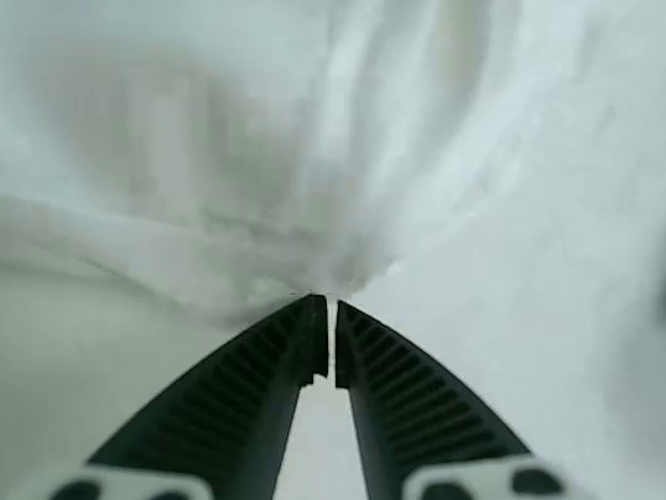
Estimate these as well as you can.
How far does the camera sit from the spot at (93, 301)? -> ~0.143 meters.
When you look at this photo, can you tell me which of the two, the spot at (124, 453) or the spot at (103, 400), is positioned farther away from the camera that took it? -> The spot at (103, 400).
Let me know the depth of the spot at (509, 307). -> ~0.143 meters.
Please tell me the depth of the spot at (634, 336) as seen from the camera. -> ~0.144 meters.
